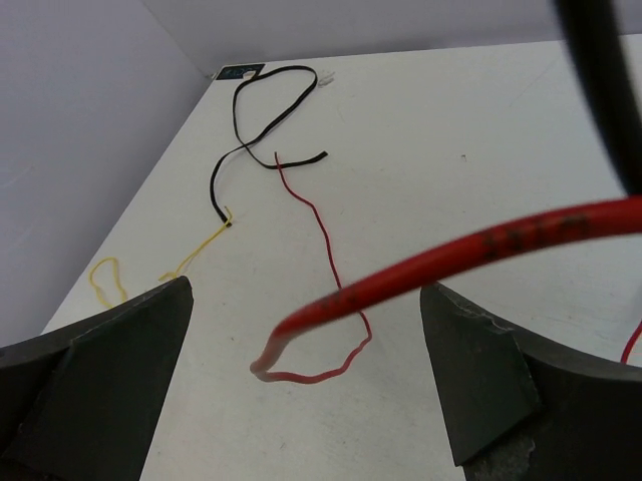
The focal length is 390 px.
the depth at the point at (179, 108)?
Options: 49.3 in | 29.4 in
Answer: 29.4 in
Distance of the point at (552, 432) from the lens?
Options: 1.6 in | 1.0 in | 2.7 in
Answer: 2.7 in
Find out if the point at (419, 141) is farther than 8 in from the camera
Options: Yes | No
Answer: Yes
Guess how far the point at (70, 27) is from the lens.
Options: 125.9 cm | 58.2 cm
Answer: 58.2 cm
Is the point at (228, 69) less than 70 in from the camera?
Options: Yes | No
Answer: Yes
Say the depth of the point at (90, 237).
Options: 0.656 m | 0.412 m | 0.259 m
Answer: 0.656 m
